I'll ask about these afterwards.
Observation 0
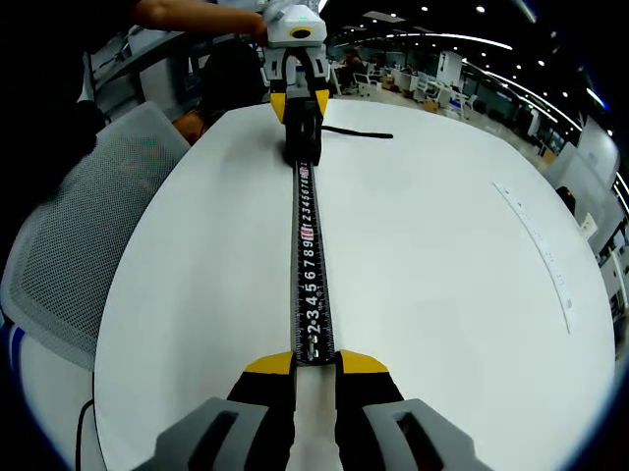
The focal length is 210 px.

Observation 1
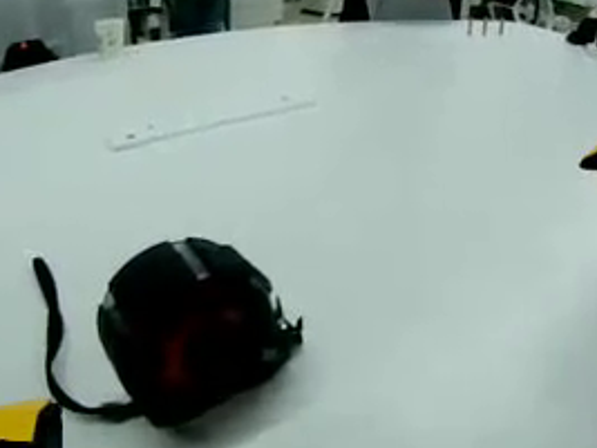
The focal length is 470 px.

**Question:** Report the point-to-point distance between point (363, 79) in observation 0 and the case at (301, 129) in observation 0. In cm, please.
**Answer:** 452.7 cm.

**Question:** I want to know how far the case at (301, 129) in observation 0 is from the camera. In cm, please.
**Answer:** 21.9 cm.

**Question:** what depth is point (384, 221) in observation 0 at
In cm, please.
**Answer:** 19.9 cm.

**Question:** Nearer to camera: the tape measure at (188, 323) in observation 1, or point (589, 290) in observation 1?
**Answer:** The tape measure at (188, 323) in observation 1.

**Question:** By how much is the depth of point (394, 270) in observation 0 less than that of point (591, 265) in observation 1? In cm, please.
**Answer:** 17.3 cm.

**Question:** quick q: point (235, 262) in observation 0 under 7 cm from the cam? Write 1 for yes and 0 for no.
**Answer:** 0

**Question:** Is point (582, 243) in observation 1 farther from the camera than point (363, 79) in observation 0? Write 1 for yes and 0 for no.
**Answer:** 0

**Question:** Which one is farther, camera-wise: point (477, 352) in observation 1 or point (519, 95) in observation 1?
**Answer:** Point (519, 95) in observation 1.

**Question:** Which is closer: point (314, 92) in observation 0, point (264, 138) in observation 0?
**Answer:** Point (314, 92) in observation 0.

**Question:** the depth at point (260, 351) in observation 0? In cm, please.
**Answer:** 12.7 cm.

